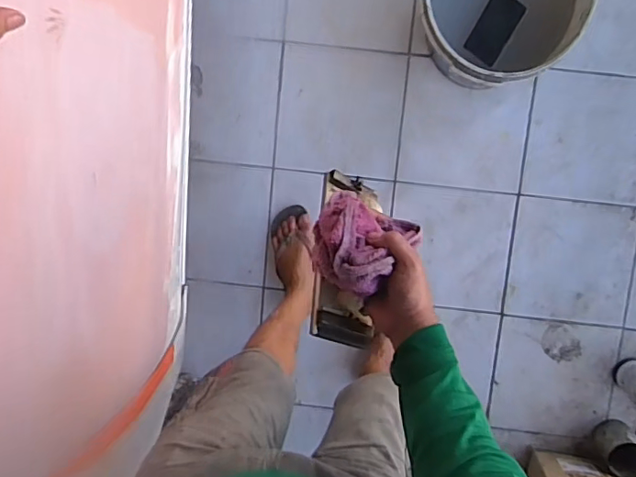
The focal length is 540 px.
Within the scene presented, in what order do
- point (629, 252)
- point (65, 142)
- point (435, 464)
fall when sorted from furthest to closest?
1. point (629, 252)
2. point (65, 142)
3. point (435, 464)

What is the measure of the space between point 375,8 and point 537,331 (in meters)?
0.88

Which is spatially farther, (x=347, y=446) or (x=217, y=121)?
(x=217, y=121)

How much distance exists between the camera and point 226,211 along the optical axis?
140.7 centimetres

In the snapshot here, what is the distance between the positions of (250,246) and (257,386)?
59.6cm

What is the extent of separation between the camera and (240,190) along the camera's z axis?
4.586 ft

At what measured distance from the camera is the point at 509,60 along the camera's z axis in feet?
3.37

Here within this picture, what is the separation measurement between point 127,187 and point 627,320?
1169mm

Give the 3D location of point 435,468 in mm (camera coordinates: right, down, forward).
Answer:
(111, 216, 497)

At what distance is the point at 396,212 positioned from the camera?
1328 mm

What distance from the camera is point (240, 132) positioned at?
1381mm

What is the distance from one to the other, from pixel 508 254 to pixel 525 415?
0.42 metres

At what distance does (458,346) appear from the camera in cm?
140.3

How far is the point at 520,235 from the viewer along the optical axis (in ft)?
4.24

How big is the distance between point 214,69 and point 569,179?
36.11 inches

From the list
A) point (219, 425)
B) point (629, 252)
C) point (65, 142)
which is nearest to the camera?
point (65, 142)

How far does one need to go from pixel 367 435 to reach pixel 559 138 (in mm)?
896

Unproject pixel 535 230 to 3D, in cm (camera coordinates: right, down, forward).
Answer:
(54.0, -1.9, 129.3)

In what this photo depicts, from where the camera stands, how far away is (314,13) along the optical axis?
130.2 centimetres

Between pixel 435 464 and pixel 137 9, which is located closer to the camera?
pixel 435 464

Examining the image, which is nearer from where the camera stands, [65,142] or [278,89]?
[65,142]

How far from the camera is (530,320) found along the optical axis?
4.263ft

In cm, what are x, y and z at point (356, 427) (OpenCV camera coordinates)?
(5.7, 27.6, 77.9)
